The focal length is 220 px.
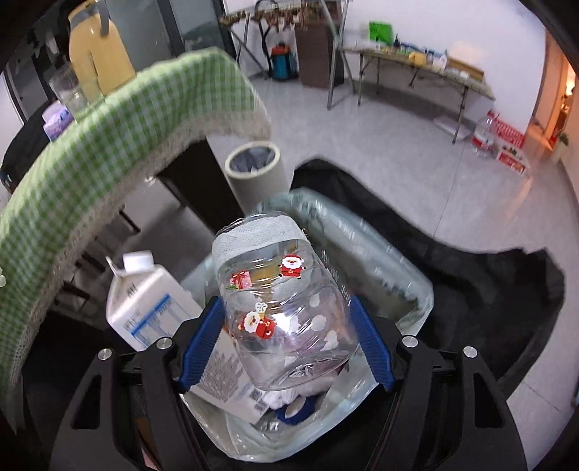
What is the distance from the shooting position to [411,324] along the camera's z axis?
170 mm

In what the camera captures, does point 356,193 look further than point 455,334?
Yes

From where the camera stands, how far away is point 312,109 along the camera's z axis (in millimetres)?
1510

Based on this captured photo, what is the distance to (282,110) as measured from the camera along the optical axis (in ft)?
5.153

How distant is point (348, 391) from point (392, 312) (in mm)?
96

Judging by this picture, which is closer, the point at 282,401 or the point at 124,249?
the point at 282,401

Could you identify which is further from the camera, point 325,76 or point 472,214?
point 325,76

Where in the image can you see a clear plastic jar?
(286, 308)

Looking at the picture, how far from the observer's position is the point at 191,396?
0.601ft

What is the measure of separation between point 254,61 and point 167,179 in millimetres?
2763

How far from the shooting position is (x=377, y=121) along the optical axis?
4.343ft

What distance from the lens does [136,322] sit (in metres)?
0.136

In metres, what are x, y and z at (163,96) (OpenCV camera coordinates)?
(-0.131, -0.152, 0.171)

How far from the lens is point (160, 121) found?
0.612 feet

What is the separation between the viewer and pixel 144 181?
8.85 inches

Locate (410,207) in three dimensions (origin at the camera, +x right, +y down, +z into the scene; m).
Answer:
(0.562, -0.152, 0.906)

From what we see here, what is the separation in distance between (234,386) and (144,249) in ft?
3.519

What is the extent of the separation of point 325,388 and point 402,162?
47.75 inches
